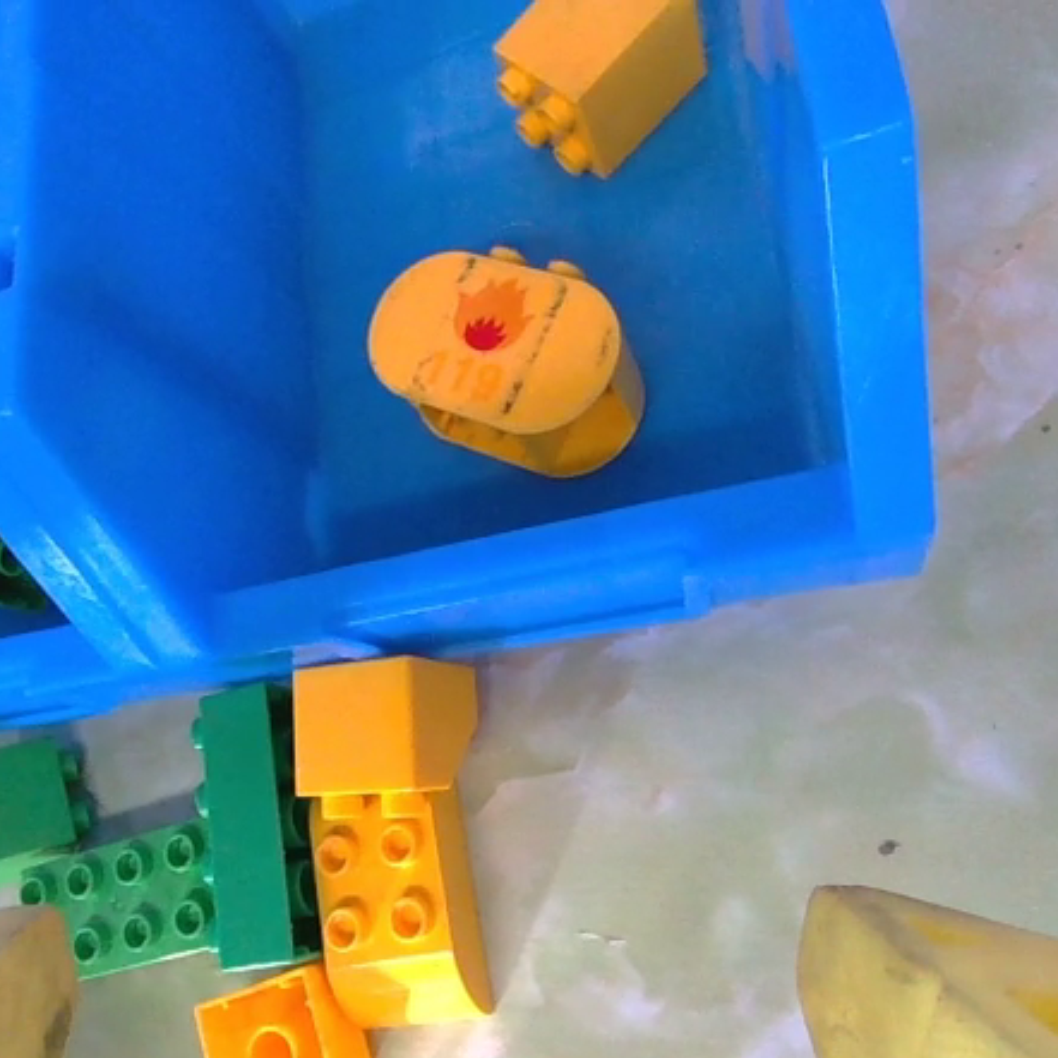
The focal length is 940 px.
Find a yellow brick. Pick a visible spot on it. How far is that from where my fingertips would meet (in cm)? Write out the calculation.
Where the fingertips would meet: pixel (434, 942), depth ≈ 9.3 cm
Yellow brick: pixel (593, 73), depth ≈ 22.3 cm
Forward = object depth − fingertip depth = 22.3 − 9.3 = 13.0 cm
Right of the fingertips ≈ 4.1 cm
Down from the fingertips ≈ -15.7 cm
Distance = √(forward² + right² + down²) = √(13.0² + 4.1² + (-15.7)²) = 20.8 cm
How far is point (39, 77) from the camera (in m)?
0.18
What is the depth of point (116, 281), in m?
0.19
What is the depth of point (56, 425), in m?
0.17
